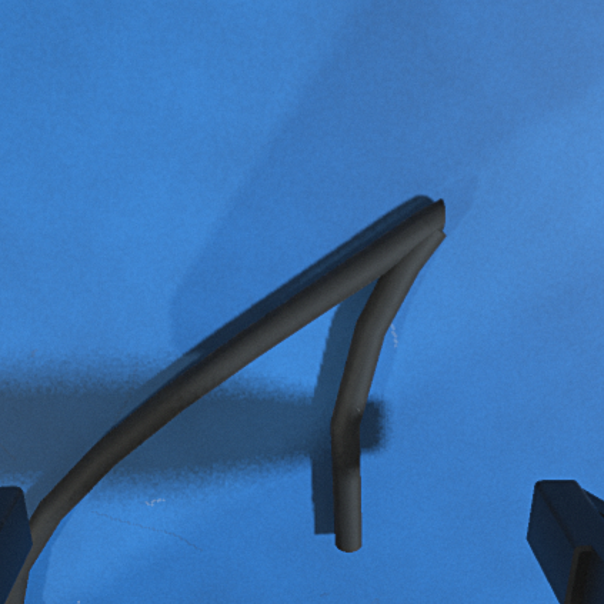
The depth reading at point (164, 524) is 13.4 cm.
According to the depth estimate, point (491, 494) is 13.5 cm from the camera.
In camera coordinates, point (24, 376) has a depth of 12.1 cm.
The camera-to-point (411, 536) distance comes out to 13.8 cm.
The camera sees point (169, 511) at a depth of 13.3 cm.
